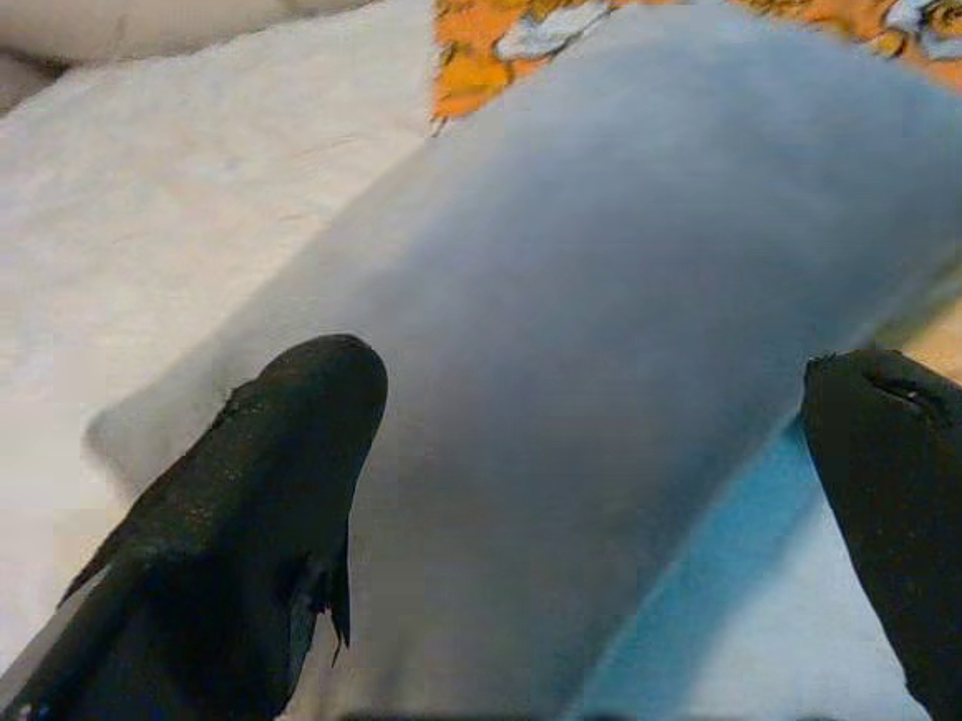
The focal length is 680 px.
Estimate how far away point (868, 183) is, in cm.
26.8
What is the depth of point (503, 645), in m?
0.207
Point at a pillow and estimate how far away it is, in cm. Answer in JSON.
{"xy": [594, 285], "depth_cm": 22.8}
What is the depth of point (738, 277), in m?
0.239
